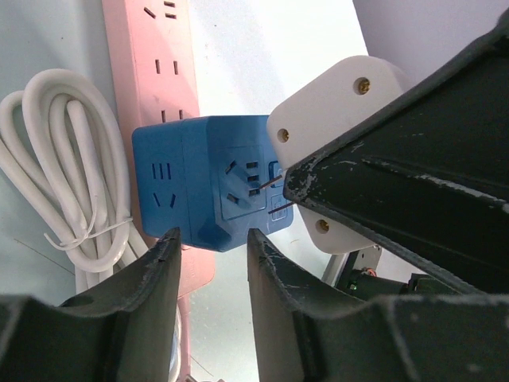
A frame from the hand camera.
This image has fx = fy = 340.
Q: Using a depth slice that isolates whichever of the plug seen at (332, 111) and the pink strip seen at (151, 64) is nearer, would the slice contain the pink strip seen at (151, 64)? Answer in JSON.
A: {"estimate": "no"}
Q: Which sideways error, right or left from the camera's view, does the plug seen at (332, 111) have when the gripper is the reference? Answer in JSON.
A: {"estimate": "right"}
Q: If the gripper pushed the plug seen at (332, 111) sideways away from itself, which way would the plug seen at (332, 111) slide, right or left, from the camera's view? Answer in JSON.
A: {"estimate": "right"}
